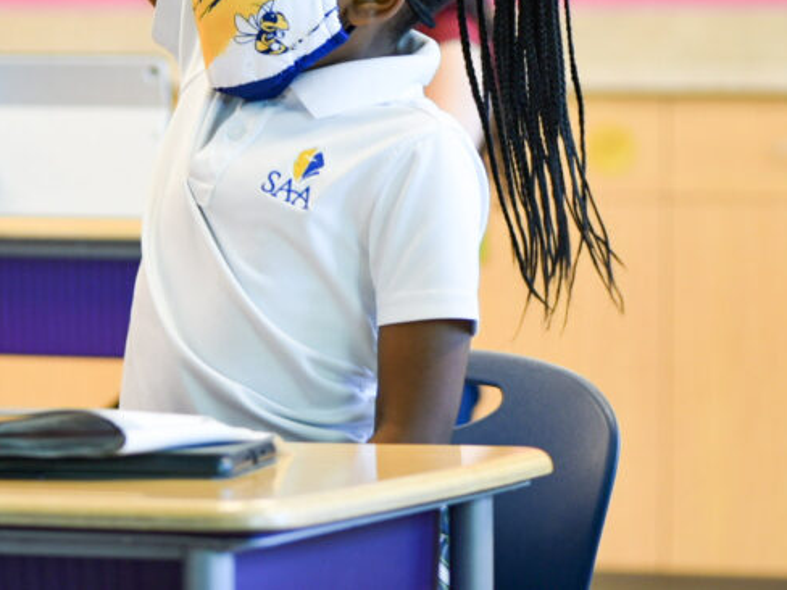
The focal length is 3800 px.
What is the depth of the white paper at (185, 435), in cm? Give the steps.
Edge pixels: (96, 412), (274, 438)
Actual size: about 9.1 cm
Size in pixels = sqrt((274 - 96)^2 + (438 - 412)^2) = 180 px
Depth = focal length * actual size / size in pixels = 3800 * 9.1 / 180 = 192.1 cm
